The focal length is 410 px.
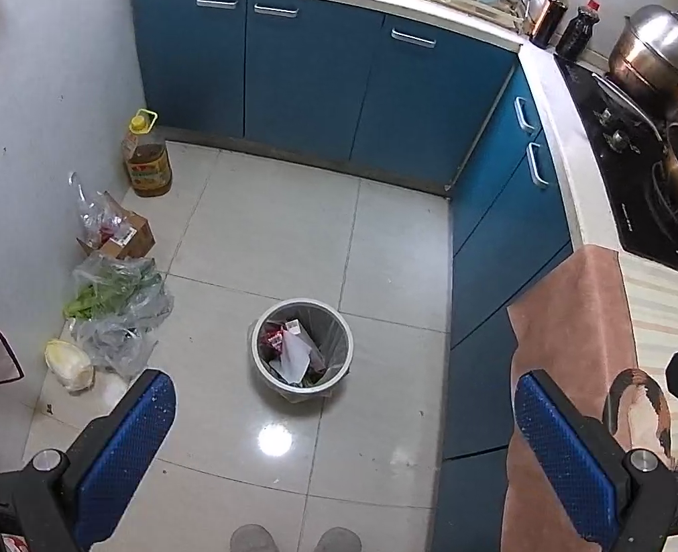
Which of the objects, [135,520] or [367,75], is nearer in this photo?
[135,520]

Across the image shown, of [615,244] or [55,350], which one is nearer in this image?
[615,244]

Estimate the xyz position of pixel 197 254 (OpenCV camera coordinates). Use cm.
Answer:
(-48.4, -6.8, 134.6)

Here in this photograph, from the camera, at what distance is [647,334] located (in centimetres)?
53.0

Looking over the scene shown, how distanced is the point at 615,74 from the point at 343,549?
1.475m

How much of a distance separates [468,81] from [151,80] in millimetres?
1105

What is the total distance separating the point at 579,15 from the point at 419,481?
1458mm

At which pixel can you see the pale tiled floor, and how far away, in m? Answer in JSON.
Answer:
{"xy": [273, 232], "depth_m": 1.438}

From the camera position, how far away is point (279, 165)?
1.591 meters

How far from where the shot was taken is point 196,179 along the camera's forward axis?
4.913 feet

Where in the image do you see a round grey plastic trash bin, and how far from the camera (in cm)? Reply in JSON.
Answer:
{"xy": [302, 351], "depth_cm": 102.1}

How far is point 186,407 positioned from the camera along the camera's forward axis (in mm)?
1105

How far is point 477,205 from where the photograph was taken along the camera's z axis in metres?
1.233

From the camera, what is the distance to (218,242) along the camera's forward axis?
138.2 cm

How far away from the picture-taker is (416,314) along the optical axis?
4.516ft

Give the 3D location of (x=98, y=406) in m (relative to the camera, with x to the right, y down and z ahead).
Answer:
(-0.722, 0.404, 1.044)

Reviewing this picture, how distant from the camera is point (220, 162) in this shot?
1.553 meters

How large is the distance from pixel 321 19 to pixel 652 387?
119.0 centimetres

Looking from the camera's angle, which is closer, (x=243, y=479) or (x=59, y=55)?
(x=59, y=55)
